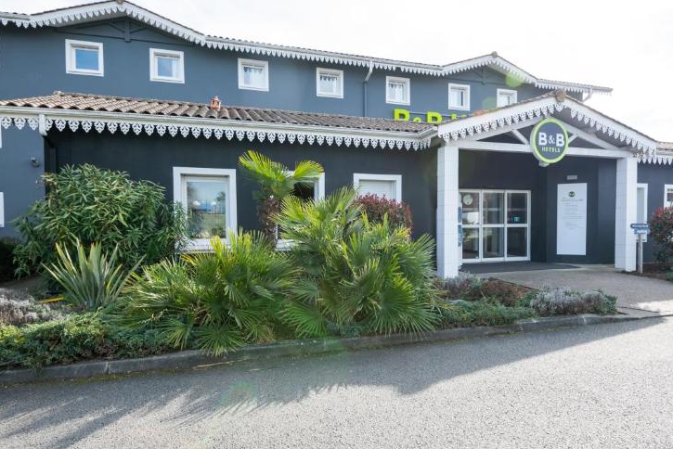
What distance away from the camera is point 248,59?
59.6ft

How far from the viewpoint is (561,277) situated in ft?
32.4

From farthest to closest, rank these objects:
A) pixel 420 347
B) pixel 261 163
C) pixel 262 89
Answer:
pixel 262 89 → pixel 261 163 → pixel 420 347

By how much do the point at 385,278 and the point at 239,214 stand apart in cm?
534

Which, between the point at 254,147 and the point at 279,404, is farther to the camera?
the point at 254,147

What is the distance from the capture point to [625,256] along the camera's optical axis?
35.7 ft

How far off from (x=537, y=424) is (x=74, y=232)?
7.25 metres

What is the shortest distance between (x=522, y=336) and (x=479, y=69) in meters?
17.2

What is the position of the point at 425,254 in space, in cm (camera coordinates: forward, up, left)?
(601, -40, -120)

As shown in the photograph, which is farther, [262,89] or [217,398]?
[262,89]

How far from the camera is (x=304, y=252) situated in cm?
601

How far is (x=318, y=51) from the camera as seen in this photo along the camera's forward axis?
1797 centimetres

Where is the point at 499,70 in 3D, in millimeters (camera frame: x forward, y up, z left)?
(20442, 6950, -7445)

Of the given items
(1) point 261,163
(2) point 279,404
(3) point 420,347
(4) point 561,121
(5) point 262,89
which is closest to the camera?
(2) point 279,404

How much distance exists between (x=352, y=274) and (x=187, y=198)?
561 cm

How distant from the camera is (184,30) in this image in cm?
1717

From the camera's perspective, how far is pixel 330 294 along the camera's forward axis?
19.2 feet

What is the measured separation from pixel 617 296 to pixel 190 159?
8.79 meters

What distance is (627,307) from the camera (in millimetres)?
7197

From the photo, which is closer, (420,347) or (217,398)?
(217,398)

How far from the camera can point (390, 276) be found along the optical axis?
5639 millimetres

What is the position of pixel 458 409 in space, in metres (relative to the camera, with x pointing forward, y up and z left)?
(3.64, -1.52, -1.00)

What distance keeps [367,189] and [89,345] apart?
278 inches
